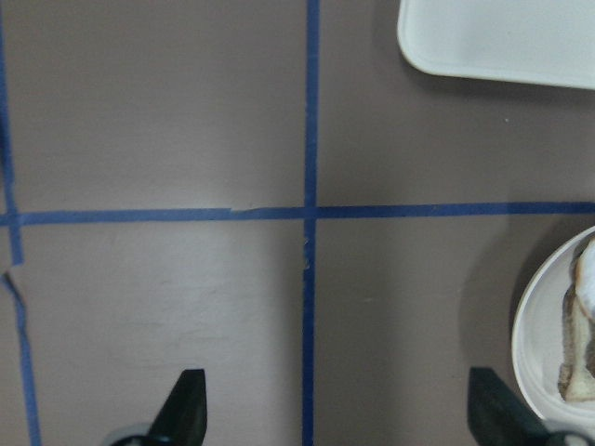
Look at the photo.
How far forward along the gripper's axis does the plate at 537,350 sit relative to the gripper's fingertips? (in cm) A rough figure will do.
18 cm more.
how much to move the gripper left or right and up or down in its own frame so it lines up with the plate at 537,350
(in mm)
It's 177 mm right and 62 mm down.
